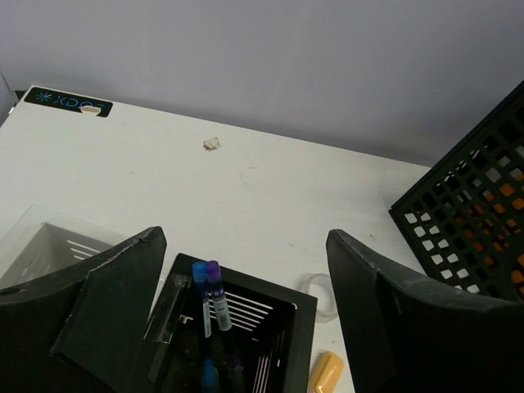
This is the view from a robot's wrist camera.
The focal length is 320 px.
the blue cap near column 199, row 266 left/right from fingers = left 33 millimeters
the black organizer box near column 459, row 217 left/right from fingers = right 257 millimeters
